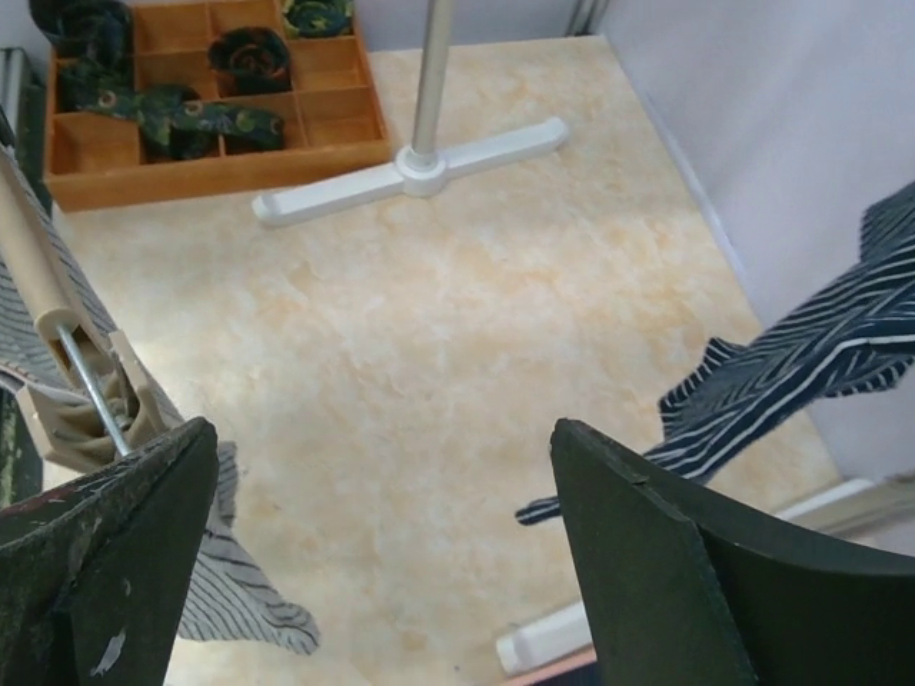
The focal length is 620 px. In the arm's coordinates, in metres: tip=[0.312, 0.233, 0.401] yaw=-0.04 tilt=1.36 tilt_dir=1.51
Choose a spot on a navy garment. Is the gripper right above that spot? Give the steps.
Navy garment: pixel (838, 350)
Spot straight below the gripper: (334, 600)
Offset right in the picture ≈ 0.108 m
Offset up in the picture ≈ 0.018 m
Picture right, in the arm's axes = (cos(yaw), sin(yaw)) = (cos(-0.04), sin(-0.04)) = (0.999, -0.040)
Picture up, in the arm's axes = (-sin(yaw), cos(yaw)) = (0.040, 0.999)
Move = offset right × picture right + offset up × picture up = 0.108 × (0.999, -0.040) + 0.018 × (0.040, 0.999) = (0.109, 0.014) m
Target = tip + move = (0.312, 0.233) + (0.109, 0.014) = (0.421, 0.247) m
Distance to move = √(0.109² + 0.014²) = 0.110 m
Lined up (within 0.02 m)? 0.110 ≥ 0.02, so no
